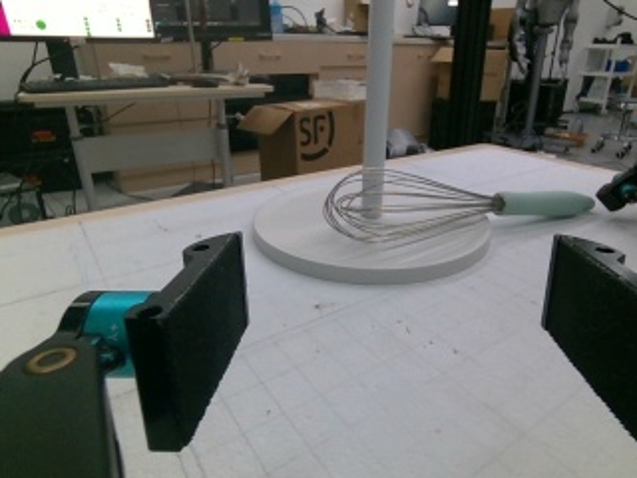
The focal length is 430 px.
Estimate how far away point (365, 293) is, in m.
0.291
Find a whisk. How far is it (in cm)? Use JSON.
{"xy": [426, 208], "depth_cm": 41.2}
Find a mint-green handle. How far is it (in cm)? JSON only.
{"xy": [552, 204], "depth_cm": 41.1}
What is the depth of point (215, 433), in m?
0.185
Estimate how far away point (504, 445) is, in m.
0.182
